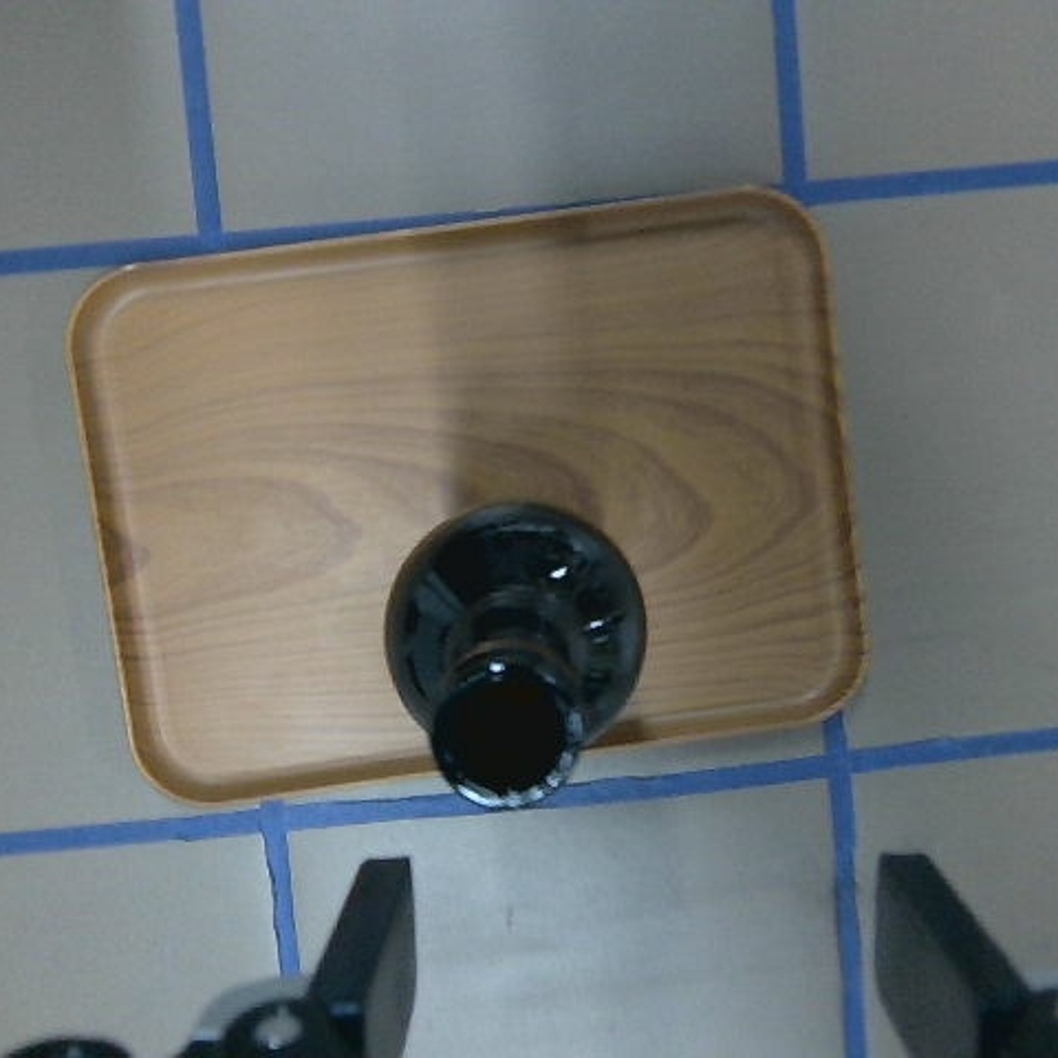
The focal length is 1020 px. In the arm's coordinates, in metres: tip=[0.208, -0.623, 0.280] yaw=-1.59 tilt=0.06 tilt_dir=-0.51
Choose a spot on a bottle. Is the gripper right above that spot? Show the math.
Bottle: pixel (494, 682)
Spot straight below the gripper: (592, 705)
Gap right in the picture ≈ -0.024 m
Gap up in the picture ≈ 0.023 m
Picture right, in the arm's axes = (cos(yaw), sin(yaw)) = (cos(-1.59), sin(-1.59)) = (-0.019, -1.000)
Picture up, in the arm's axes = (-sin(yaw), cos(yaw)) = (1.000, -0.019)
Move = gap right × picture right + gap up × picture up = -0.024 × (-0.019, -1.000) + 0.023 × (1.000, -0.019) = (0.023, 0.024) m
Target = tip + move = (0.208, -0.623) + (0.023, 0.024) = (0.231, -0.599) m
Length of the move = √(0.023² + 0.024²) = 0.033 m
Lined up (within 0.02 m)? 0.033 ≥ 0.02, so no
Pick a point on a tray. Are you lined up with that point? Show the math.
Tray: pixel (622, 364)
Spot straight below the gripper: (592, 705)
Gap right in the picture ≈ 0.022 m
Gap up in the picture ≈ 0.112 m
Picture right, in the arm's axes = (cos(yaw), sin(yaw)) = (cos(-1.59), sin(-1.59)) = (-0.019, -1.000)
Picture up, in the arm's axes = (-sin(yaw), cos(yaw)) = (1.000, -0.019)
Move = gap right × picture right + gap up × picture up = 0.022 × (-0.019, -1.000) + 0.112 × (1.000, -0.019) = (0.112, -0.024) m
Target = tip + move = (0.208, -0.623) + (0.112, -0.024) = (0.320, -0.647) m
Length of the move = √(0.112² + (-0.024)²) = 0.115 m
Lined up (within 0.02 m)? 0.115 ≥ 0.02, so no
